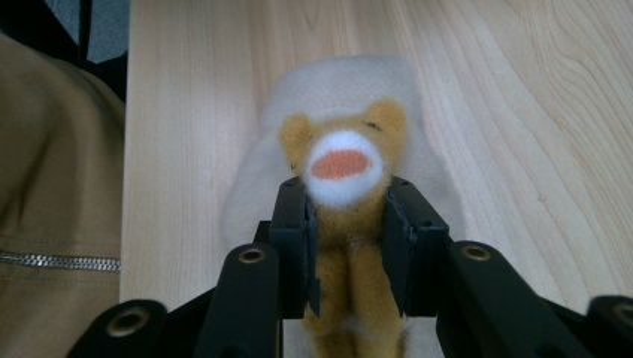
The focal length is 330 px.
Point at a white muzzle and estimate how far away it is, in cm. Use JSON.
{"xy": [344, 160], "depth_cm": 7.9}
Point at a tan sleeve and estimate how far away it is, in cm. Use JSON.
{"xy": [52, 187], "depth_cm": 19.4}
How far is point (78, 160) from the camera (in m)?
0.205
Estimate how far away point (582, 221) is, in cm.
17.1
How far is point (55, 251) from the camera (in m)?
0.183
